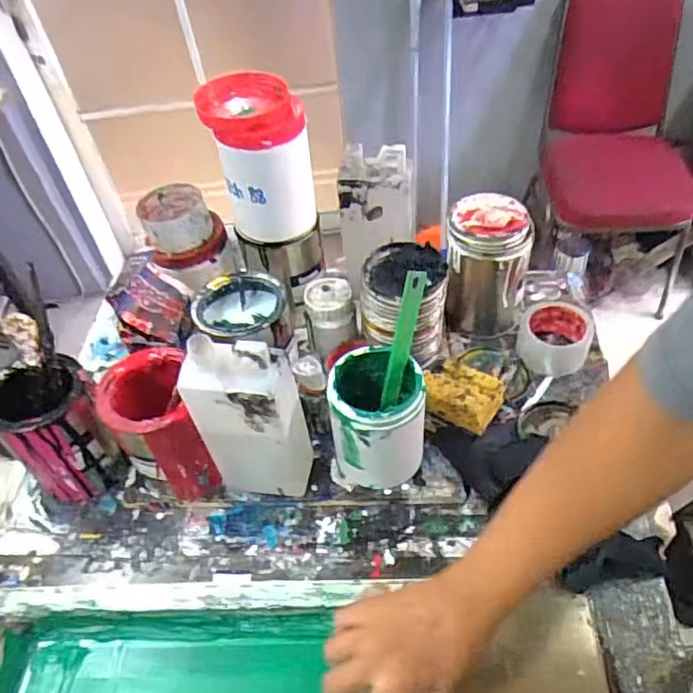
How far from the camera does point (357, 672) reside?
0.430 meters

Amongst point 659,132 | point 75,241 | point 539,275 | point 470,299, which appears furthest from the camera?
point 75,241

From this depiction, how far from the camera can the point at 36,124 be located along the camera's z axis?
1.988m

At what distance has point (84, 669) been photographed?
57.7 cm

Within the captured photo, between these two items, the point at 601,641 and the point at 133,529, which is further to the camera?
the point at 133,529

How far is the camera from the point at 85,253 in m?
2.234

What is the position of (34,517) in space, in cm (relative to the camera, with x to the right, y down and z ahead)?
(-36.7, 20.5, 70.8)

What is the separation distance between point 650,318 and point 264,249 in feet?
5.530

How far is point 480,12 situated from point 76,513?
67.50 inches

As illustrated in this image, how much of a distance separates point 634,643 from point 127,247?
7.430 feet

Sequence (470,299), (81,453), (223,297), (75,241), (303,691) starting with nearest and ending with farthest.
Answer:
(303,691) → (81,453) → (223,297) → (470,299) → (75,241)

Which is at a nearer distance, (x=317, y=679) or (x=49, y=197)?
(x=317, y=679)

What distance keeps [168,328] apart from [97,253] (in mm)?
1738

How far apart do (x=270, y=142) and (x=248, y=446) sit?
12.64 inches

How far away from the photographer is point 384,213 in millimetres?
798

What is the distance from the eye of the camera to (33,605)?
1.933 feet

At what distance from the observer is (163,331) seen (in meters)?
0.710

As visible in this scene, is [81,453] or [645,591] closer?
[645,591]

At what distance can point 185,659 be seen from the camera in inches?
22.60

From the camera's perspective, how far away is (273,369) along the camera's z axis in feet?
1.811

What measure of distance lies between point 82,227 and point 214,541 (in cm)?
179.4

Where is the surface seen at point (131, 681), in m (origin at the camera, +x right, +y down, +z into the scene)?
(-0.210, 0.330, 0.563)

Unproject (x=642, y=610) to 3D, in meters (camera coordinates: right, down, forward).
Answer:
(0.305, 0.271, 0.569)
